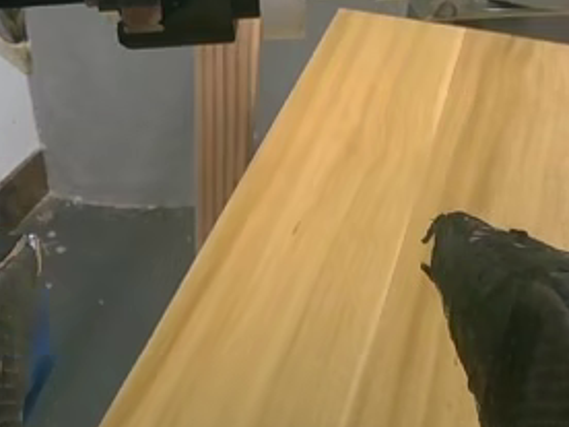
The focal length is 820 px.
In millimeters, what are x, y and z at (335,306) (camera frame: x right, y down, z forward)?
(23, 46, 409)

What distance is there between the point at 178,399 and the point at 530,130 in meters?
0.285

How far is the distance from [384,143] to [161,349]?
0.667ft

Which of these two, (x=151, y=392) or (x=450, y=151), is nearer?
(x=151, y=392)

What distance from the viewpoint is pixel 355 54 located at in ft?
1.943

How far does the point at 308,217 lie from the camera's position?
17.94 inches

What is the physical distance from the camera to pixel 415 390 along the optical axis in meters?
0.374

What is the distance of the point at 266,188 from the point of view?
47.5 centimetres

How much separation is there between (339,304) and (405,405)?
6.4cm

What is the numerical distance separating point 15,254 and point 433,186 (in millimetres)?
405

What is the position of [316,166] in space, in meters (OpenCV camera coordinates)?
(0.017, -0.029, 0.492)

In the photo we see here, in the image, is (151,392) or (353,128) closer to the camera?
(151,392)

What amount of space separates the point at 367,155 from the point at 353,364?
0.156m

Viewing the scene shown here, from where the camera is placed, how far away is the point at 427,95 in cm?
54.9

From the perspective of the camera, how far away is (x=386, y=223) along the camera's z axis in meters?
0.452

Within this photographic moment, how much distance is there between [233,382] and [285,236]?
0.330 ft

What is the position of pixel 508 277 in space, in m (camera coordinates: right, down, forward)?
(0.023, 0.007, 0.089)

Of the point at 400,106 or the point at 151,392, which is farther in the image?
the point at 400,106

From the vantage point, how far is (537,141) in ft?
1.672

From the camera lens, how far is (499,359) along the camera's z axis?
90 mm

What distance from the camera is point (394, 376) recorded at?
0.380m
